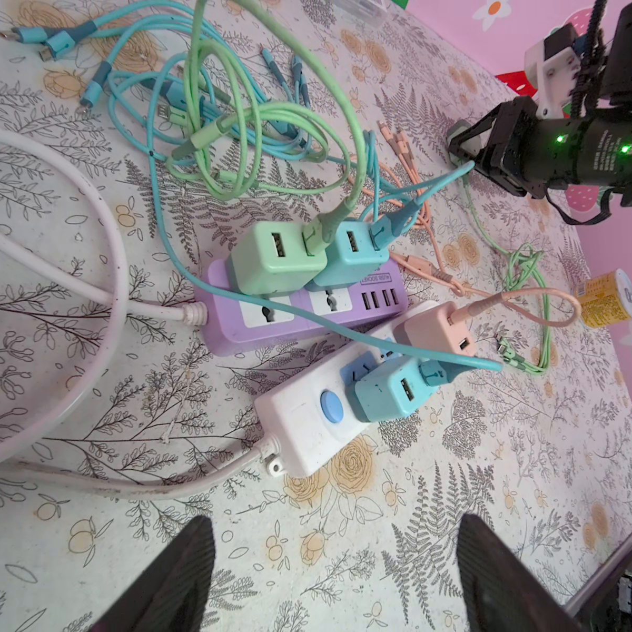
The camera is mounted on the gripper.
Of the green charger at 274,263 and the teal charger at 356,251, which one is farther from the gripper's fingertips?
teal charger
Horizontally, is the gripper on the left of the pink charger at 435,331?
Yes
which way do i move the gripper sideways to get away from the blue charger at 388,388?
left
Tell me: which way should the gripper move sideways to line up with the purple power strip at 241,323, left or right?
left
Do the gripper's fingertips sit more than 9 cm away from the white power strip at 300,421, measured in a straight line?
Yes
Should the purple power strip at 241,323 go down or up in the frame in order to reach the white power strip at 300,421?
down
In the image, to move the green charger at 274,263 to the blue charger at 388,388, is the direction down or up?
down
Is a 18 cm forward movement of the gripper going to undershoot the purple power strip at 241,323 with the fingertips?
No
